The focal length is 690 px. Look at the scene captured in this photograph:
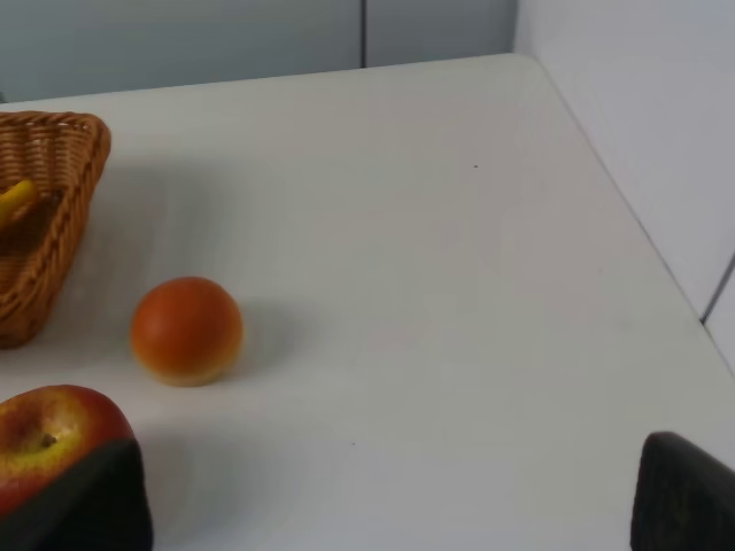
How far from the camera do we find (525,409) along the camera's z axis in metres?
0.421

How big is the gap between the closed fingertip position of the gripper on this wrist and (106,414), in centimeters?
26.3

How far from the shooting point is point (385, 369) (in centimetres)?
44.1

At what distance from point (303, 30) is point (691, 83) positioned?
0.424 meters

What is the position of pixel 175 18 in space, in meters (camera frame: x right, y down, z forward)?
(-0.196, -0.268, 0.718)

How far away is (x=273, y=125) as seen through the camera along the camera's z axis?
2.020 ft

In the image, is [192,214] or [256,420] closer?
[256,420]

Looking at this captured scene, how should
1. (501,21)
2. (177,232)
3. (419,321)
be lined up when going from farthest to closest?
1. (501,21)
2. (177,232)
3. (419,321)

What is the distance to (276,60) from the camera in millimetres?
755

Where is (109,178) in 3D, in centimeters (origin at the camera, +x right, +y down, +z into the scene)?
(-20.8, -8.3, 56.8)

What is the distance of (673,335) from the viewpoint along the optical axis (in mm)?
459

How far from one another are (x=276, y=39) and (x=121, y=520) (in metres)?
0.702

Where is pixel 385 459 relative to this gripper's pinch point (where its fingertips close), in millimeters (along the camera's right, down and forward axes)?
(7, 73, 279)

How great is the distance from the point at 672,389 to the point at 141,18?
1.993 ft

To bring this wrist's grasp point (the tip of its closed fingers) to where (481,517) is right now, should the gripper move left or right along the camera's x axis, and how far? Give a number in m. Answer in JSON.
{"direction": "right", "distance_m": 0.058}

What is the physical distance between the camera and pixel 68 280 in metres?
0.492

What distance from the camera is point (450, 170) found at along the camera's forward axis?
1.883 feet

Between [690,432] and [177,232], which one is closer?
[690,432]

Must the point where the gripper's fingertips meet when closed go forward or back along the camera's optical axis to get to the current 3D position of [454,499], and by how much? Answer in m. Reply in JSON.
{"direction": "forward", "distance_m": 0.263}

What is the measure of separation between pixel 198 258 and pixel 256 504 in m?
0.197

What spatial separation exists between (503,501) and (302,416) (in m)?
0.126

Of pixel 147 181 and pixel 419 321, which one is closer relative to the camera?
pixel 419 321

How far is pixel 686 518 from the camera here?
0.333ft

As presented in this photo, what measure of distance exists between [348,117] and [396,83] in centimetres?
7.1

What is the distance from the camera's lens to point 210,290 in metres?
0.423

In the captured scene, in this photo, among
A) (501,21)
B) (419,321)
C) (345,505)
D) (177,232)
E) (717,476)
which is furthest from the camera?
(501,21)

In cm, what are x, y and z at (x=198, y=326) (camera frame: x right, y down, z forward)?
(-9.8, 2.7, 40.7)
